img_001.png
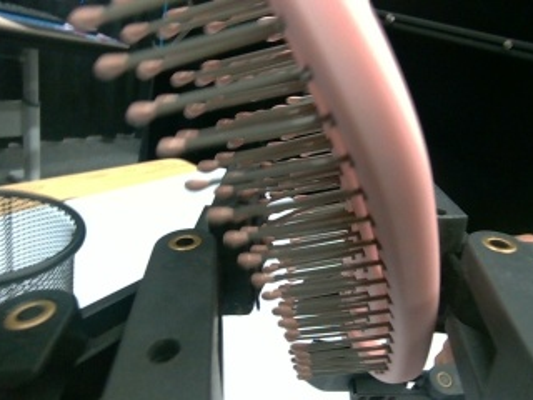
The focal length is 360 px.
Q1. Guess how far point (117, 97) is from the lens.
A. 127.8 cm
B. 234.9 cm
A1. B.

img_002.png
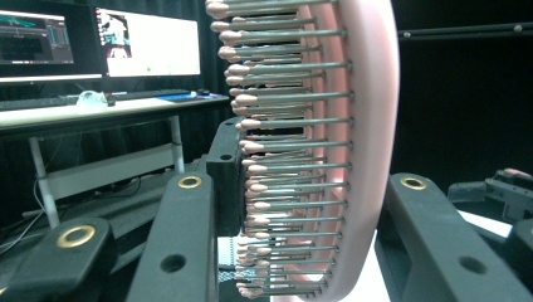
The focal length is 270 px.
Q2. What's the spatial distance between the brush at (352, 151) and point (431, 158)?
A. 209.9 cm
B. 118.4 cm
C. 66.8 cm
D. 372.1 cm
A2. B.

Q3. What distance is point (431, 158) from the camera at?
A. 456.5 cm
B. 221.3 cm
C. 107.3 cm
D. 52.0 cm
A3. C.

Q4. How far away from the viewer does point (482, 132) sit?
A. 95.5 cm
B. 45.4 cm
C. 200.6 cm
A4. A.

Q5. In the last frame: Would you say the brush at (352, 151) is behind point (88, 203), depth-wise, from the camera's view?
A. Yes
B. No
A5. B.

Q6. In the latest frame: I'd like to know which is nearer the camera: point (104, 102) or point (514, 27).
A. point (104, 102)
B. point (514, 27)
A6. B.

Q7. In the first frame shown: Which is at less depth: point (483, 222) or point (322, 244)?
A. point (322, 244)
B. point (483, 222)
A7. A.

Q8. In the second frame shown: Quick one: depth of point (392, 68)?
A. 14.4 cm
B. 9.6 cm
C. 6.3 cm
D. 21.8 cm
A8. C.

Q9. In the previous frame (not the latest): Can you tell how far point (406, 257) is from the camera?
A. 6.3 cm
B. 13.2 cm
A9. A.

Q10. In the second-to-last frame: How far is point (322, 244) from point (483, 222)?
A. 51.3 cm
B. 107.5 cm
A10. B.

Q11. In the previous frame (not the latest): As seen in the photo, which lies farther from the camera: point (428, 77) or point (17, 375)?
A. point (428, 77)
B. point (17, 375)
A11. A.

